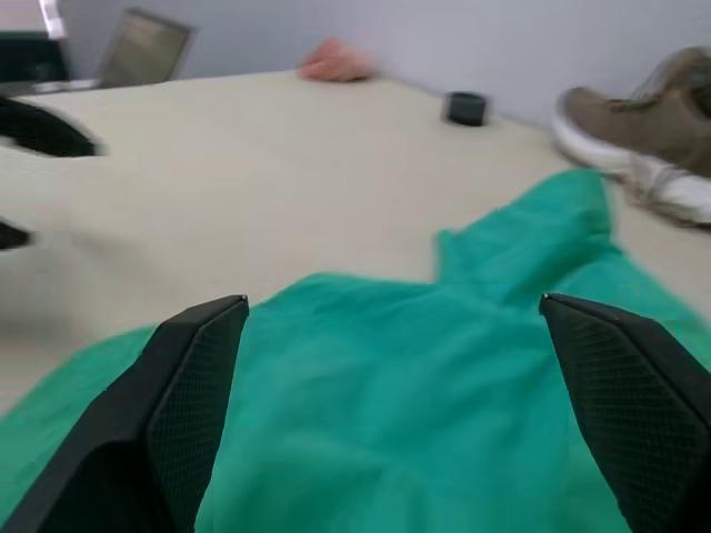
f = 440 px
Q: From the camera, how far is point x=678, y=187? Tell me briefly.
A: Estimated at 16.1 in.
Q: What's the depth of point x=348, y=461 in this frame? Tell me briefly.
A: Point x=348, y=461 sits about 6.5 in away.
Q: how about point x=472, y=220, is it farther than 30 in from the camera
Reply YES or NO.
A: NO.
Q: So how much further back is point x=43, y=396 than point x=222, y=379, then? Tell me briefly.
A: 4.2 in more distance.
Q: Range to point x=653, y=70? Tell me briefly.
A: Point x=653, y=70 sits about 20.5 in away.
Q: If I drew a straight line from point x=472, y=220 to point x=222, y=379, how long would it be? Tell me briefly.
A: It's about 12.9 in.
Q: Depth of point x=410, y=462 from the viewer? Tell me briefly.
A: 7.0 in.
